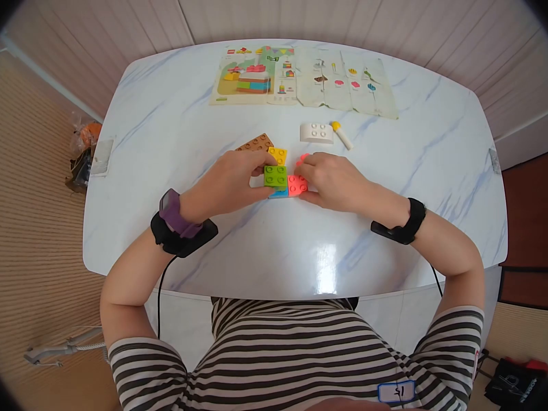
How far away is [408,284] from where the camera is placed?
0.339 meters

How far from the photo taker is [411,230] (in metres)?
0.229

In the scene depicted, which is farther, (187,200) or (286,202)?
(286,202)

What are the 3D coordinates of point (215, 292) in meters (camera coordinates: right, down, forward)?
(-0.103, 0.153, 0.338)

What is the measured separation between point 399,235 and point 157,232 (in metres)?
0.306

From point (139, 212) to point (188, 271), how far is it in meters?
0.151

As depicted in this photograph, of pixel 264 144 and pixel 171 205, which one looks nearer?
pixel 171 205

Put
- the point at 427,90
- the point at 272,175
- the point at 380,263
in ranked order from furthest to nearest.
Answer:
the point at 427,90, the point at 380,263, the point at 272,175

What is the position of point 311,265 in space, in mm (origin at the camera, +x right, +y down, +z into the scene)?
(63, 100, 340)

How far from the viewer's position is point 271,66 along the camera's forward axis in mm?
399

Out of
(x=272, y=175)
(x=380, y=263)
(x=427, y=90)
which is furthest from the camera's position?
(x=427, y=90)

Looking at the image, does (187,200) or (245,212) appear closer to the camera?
(187,200)

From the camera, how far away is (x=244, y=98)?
38.8cm

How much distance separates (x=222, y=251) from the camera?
0.342 metres

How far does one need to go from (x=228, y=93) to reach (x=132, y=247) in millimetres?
345

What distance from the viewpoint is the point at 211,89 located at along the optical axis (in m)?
0.390

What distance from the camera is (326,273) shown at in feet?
1.117

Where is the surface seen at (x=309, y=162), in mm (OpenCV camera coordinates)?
(50, -61, 291)

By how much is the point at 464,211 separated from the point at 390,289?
0.891 feet

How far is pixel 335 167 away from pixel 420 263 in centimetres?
28.2

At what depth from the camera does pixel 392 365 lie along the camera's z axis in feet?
0.544

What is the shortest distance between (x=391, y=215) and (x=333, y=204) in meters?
0.079

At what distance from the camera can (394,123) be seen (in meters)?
0.381
